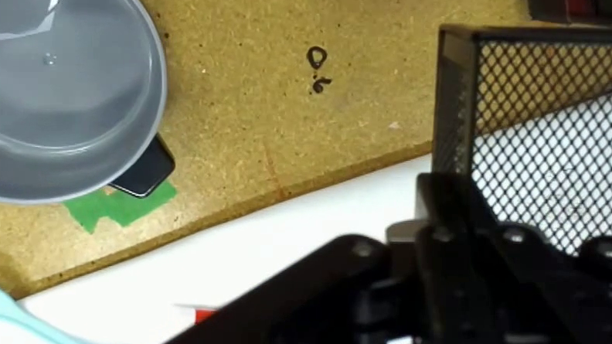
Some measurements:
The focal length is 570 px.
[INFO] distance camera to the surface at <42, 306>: 35.1 centimeters
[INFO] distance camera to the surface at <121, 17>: 31.4 centimeters
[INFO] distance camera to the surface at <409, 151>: 38.6 centimeters
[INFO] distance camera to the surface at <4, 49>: 31.0 centimeters
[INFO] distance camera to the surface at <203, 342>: 9.5 centimeters
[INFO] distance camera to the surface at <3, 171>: 30.1 centimeters
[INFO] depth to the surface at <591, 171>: 20.1 centimeters
